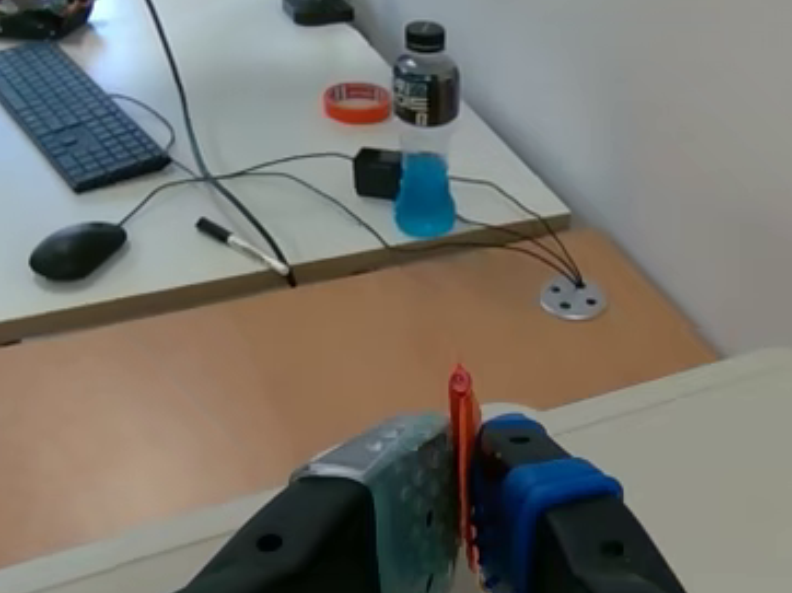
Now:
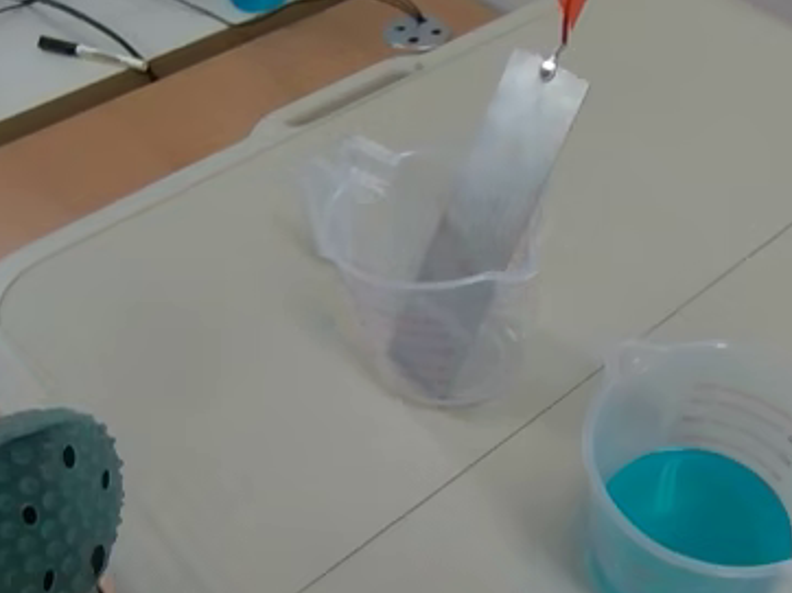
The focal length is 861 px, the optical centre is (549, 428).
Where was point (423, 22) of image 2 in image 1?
[580, 288]
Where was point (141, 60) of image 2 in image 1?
[284, 264]
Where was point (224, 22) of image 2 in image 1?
[381, 242]
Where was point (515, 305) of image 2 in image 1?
out of view
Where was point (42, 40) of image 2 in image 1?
[201, 221]
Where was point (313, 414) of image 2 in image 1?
out of view
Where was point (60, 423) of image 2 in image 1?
on the gripper
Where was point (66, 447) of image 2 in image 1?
on the gripper
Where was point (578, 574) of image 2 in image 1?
out of view
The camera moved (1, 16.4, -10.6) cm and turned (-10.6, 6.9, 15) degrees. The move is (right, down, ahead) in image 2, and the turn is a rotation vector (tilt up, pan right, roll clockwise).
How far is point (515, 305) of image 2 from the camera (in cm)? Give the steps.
Same point in image 1: out of view, so can't triangulate
Depth by eye ~ 34.0 cm
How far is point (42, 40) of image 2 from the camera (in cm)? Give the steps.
Same point in image 1: (201, 221)
Lens distortion: too large to triangulate
Depth by eye ~ 94.3 cm
